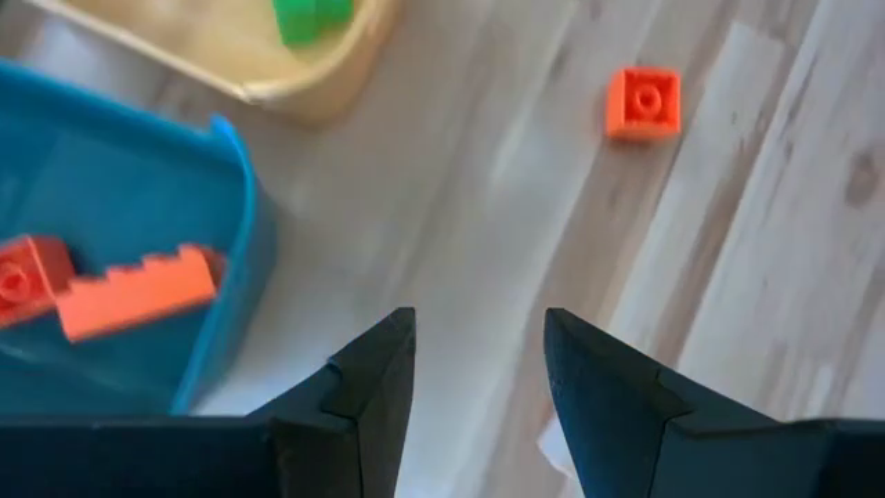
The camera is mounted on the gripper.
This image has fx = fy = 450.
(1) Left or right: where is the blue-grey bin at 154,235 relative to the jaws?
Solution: Left
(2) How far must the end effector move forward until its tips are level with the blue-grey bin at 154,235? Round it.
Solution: 12 cm
